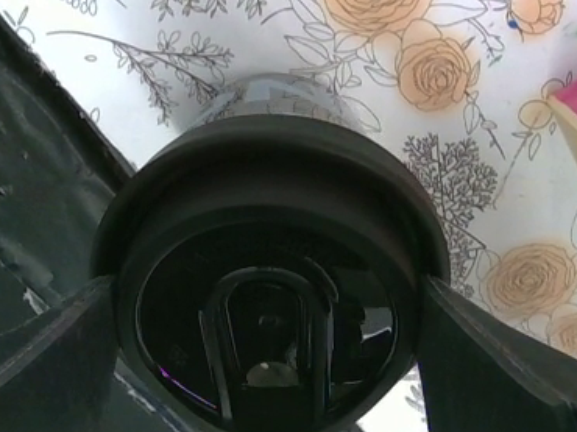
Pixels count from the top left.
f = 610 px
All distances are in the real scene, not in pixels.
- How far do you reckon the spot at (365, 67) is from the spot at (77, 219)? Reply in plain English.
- It's about 13 cm.
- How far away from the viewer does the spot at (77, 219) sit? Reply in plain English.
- 25 cm.
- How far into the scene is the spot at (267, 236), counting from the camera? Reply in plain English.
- Looks like 13 cm.
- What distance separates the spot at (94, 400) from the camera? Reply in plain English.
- 12 cm, roughly.
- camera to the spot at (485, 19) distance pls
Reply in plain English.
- Somewhere near 21 cm.
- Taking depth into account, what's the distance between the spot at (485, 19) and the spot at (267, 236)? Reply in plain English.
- approx 13 cm
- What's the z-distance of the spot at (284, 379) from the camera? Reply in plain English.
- 14 cm from the camera.
